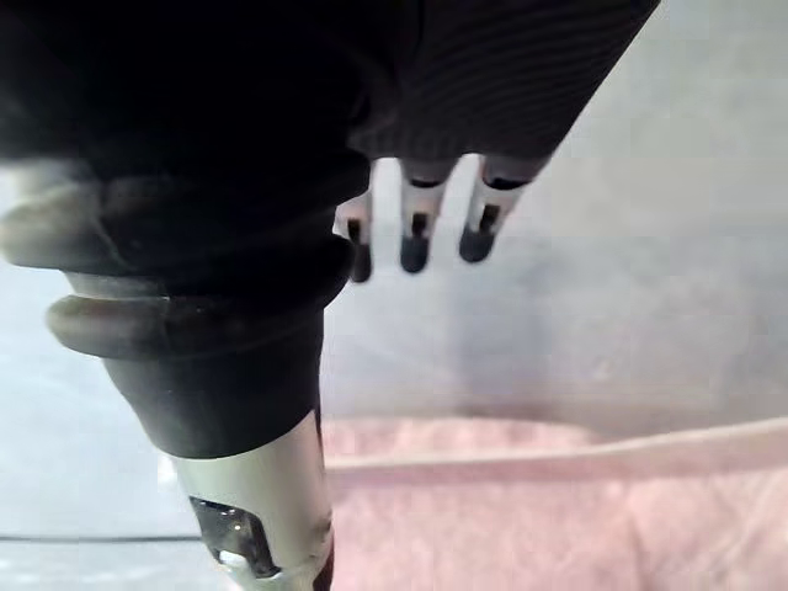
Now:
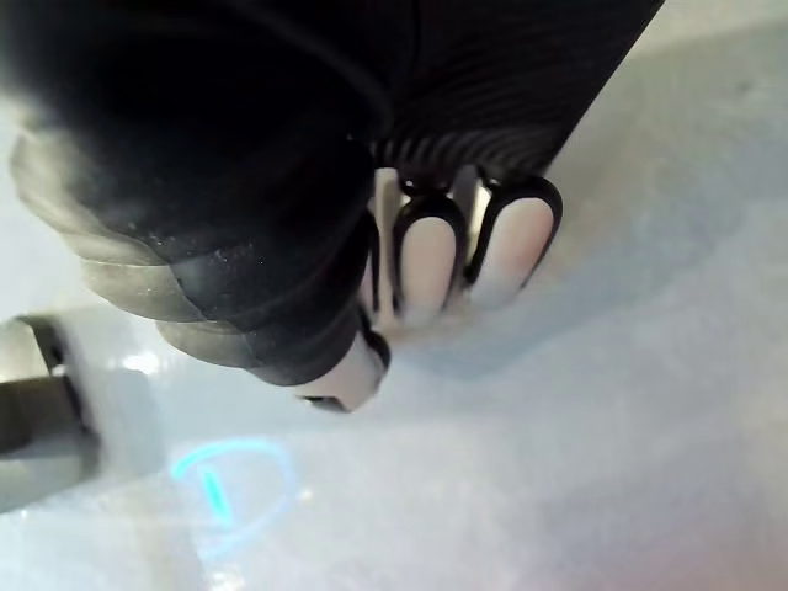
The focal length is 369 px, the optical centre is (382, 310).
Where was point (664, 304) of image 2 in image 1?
[541, 227]
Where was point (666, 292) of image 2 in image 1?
[544, 221]
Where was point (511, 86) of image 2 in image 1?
on the gripper
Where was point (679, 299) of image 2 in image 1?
[548, 226]
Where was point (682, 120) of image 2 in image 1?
[574, 138]
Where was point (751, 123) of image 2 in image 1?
[604, 147]
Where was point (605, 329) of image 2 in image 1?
[513, 234]
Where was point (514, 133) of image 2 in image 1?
on the gripper
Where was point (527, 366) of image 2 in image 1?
hidden
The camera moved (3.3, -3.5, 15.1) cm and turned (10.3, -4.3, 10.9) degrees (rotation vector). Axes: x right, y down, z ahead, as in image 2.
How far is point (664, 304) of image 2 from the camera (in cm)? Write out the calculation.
Match in image 1: (541, 227)
Lens distortion: small
Without the rotation = (541, 227) rotated by (-10.3, 4.3, -10.9) degrees = (557, 262)
Shift in x = 557 - 664 = -107 px
Pixels from centre = 557 - 382 = 175 px
Depth = (focal length · move right - pixels from centre · move ahead) / shift = (369 · 3.3 - 175 · 15.1) / (-107) = (1217.7 - 2642.5) / (-107) = -1424.8 / (-107) = 13.3 cm
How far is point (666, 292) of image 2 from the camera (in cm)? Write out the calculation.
Match in image 1: (544, 221)
Lens distortion: small
Without the rotation = (544, 221) rotated by (-10.3, 4.3, -10.9) degrees = (558, 255)
Shift in x = 558 - 666 = -108 px
Pixels from centre = 558 - 382 = 176 px
Depth = (focal length · move right - pixels from centre · move ahead) / shift = (369 · 3.3 - 176 · 15.1) / (-108) = (1217.7 - 2657.6) / (-108) = -1439.9 / (-108) = 13.3 cm
